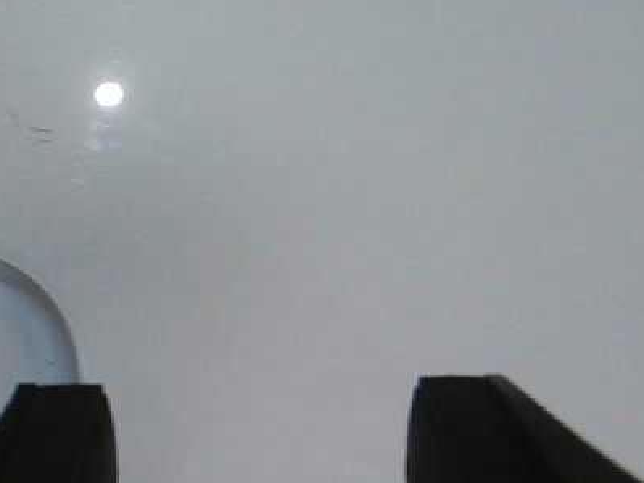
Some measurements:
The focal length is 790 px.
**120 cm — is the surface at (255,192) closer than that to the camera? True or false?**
true

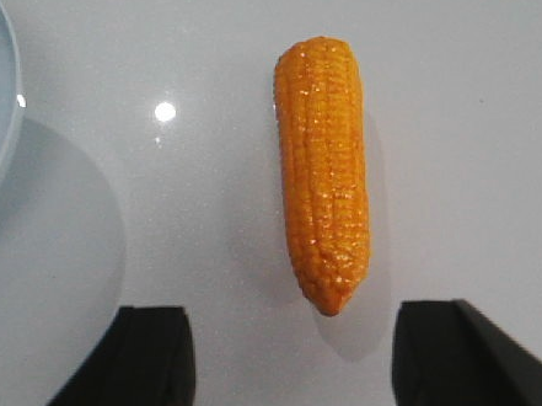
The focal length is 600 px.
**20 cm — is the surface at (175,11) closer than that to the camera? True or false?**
false

